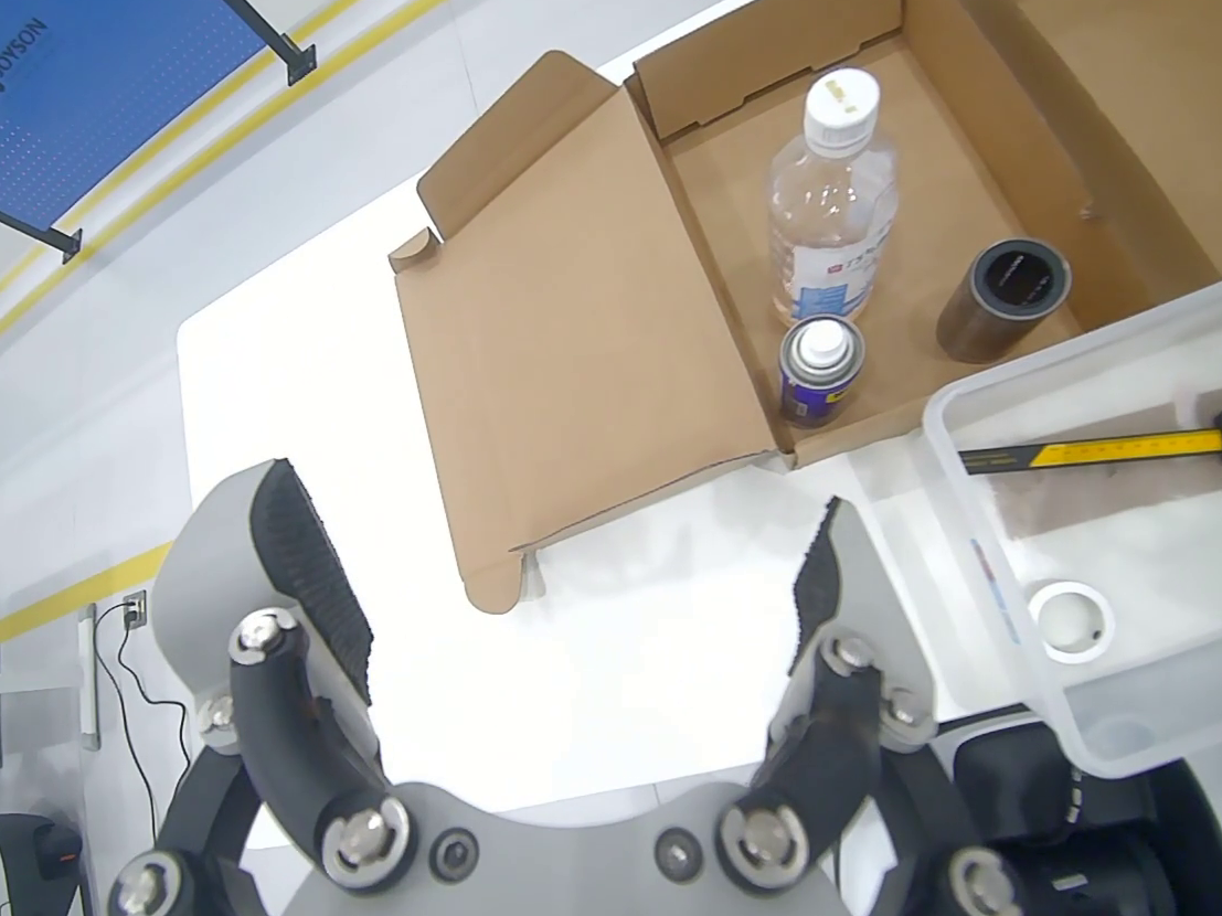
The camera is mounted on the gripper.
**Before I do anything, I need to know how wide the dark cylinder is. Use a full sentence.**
The dark cylinder has a width of 0.049m.

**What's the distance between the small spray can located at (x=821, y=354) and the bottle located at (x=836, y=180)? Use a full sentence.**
distance from the small spray can located at (x=821, y=354) to the bottle located at (x=836, y=180) is roughly 0.083m

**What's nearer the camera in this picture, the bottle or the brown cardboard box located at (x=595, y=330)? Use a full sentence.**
Checking the bottle against the brown cardboard box located at (x=595, y=330), the one with less depth is the bottle.

